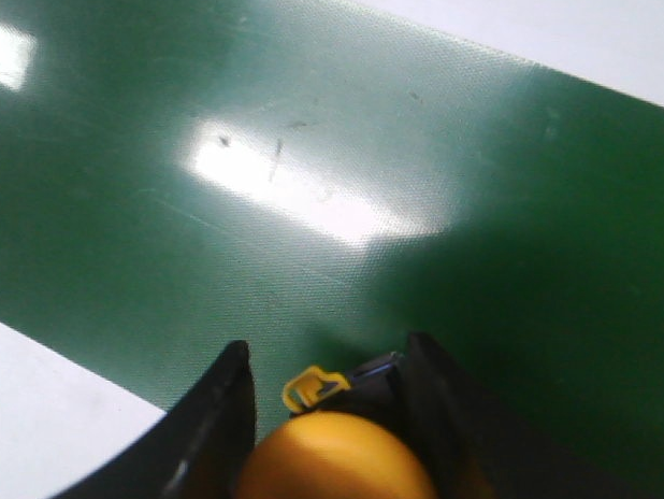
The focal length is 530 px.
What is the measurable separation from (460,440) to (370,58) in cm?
12.6

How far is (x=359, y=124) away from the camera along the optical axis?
0.168 m

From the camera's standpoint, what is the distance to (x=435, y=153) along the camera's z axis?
0.538 ft

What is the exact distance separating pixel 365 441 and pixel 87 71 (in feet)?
0.531

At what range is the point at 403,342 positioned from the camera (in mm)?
166

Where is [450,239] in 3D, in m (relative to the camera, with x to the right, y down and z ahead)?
(0.036, -0.003, 0.163)

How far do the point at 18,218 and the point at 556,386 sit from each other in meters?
0.187

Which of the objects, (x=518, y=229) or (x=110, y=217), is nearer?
(x=518, y=229)

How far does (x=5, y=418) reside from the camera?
265mm

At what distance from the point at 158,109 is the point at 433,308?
11.3 centimetres

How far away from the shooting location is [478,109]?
16.2 centimetres

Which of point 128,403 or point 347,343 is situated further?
point 128,403

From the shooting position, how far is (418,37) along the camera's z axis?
0.540ft

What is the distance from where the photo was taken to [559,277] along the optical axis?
158 mm

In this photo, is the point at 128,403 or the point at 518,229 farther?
the point at 128,403

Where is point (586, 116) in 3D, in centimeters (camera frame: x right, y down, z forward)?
(7.4, -3.9, 15.6)

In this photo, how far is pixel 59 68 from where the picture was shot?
0.186 metres

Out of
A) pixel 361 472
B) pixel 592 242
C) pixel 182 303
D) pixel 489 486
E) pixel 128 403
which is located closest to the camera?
pixel 489 486

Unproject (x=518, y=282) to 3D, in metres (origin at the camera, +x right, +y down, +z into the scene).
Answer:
(0.056, 0.010, 0.160)

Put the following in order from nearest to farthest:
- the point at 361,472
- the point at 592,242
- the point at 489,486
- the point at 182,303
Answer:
the point at 489,486 → the point at 361,472 → the point at 592,242 → the point at 182,303

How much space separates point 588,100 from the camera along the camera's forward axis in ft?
0.512

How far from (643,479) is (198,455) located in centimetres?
13.9

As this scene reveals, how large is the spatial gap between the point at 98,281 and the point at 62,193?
0.034m
